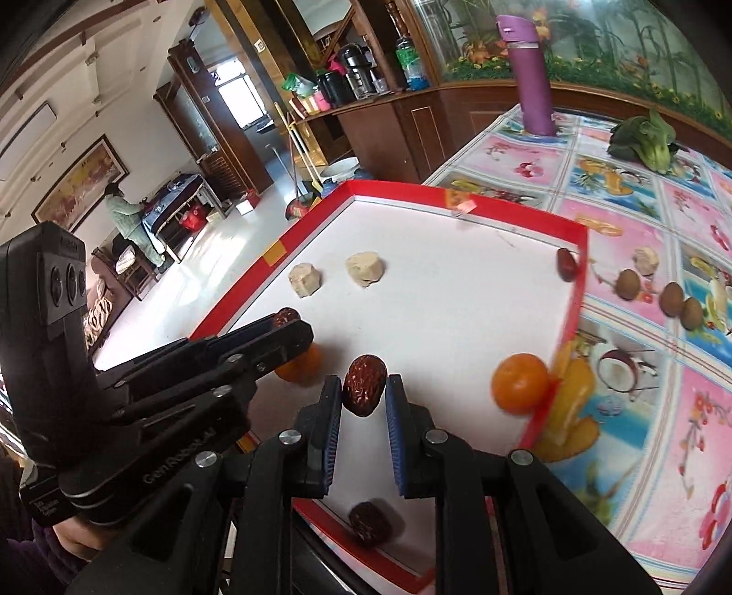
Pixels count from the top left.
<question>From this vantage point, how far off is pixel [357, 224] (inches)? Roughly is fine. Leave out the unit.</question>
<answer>11</answer>
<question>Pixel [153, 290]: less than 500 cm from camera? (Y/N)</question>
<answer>Y</answer>
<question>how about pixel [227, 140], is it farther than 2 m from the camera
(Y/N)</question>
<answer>Y</answer>
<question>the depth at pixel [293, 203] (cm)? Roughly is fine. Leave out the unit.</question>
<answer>215</answer>
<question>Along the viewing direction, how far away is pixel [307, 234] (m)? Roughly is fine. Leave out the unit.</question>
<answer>0.29</answer>
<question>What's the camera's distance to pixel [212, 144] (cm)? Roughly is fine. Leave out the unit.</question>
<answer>311</answer>
